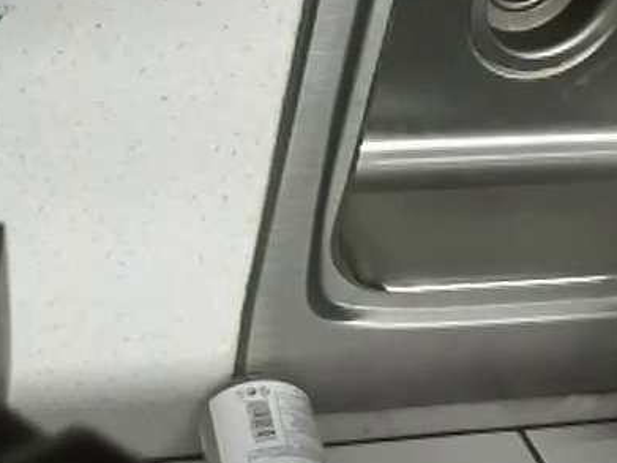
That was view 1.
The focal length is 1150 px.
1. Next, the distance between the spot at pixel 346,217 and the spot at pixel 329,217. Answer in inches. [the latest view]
2.1 inches
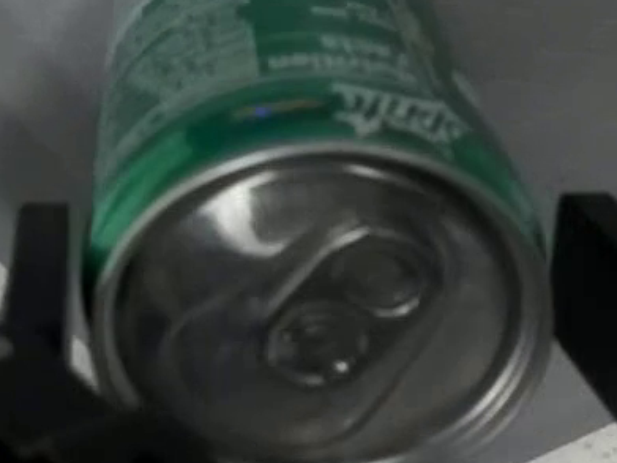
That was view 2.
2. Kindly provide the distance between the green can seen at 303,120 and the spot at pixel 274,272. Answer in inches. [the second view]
0.7 inches
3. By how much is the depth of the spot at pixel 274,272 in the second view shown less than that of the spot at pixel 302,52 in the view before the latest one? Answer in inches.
17.7 inches
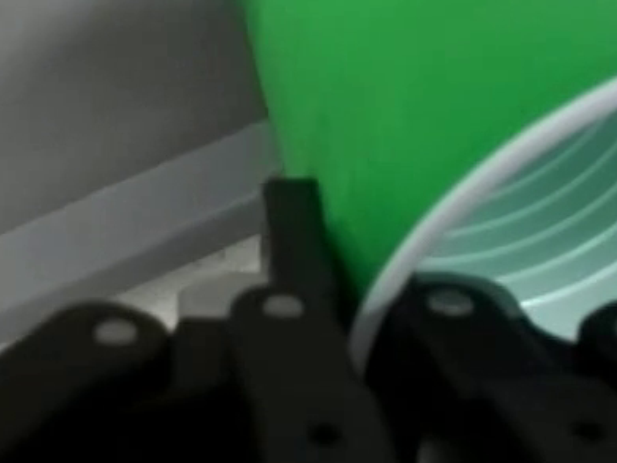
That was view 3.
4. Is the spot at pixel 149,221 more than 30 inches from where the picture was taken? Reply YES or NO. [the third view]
NO
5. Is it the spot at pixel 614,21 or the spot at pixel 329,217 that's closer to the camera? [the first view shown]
the spot at pixel 329,217
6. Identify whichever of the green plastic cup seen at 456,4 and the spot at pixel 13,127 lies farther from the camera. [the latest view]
the spot at pixel 13,127
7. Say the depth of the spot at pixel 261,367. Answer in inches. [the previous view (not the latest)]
5.7 inches
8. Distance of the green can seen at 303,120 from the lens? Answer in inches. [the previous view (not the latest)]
5.2 inches
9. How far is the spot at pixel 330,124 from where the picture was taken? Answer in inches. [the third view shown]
6.3 inches
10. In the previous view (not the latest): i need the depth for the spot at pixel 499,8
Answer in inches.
9.2 inches
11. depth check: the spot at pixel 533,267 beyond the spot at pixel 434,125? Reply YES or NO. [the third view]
YES
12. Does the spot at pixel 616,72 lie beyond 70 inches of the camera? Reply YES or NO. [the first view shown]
NO
